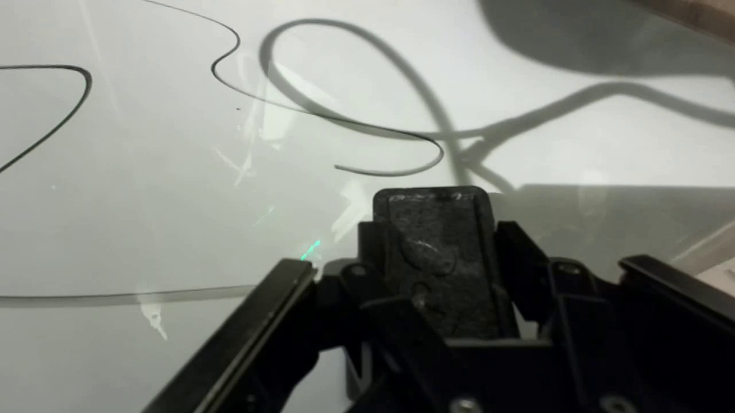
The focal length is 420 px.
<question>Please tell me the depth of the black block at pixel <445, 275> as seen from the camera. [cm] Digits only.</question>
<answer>16</answer>
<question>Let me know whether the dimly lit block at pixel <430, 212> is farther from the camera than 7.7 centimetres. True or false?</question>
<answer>True.</answer>
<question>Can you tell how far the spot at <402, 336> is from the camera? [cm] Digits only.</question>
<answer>9</answer>
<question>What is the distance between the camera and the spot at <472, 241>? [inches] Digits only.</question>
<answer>6</answer>
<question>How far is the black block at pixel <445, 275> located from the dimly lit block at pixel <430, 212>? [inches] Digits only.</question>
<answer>1</answer>
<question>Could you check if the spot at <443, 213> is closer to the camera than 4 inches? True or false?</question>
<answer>False.</answer>
